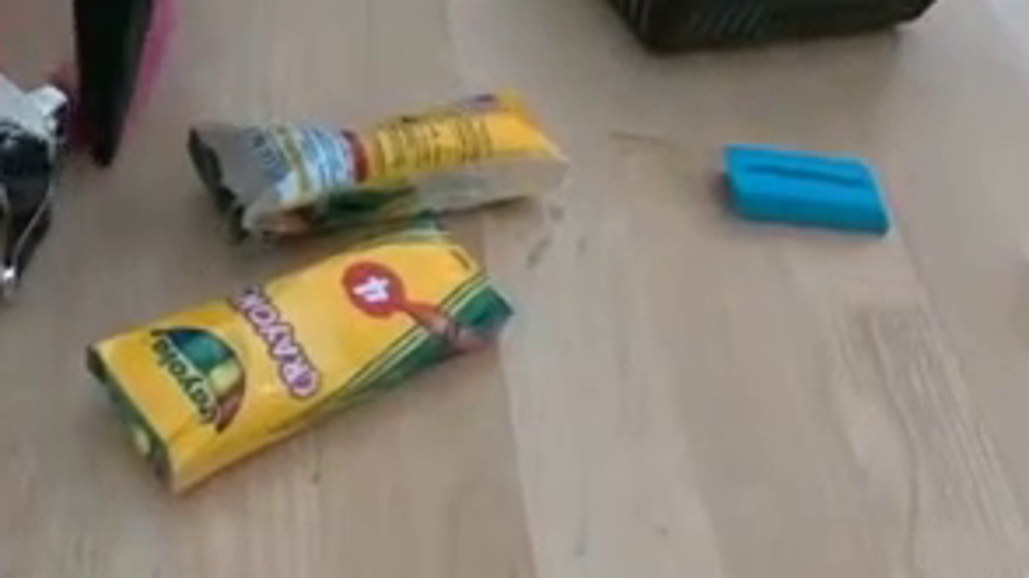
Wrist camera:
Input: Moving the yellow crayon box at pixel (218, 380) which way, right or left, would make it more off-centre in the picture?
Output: Left
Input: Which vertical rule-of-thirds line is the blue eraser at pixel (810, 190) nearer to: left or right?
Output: Right
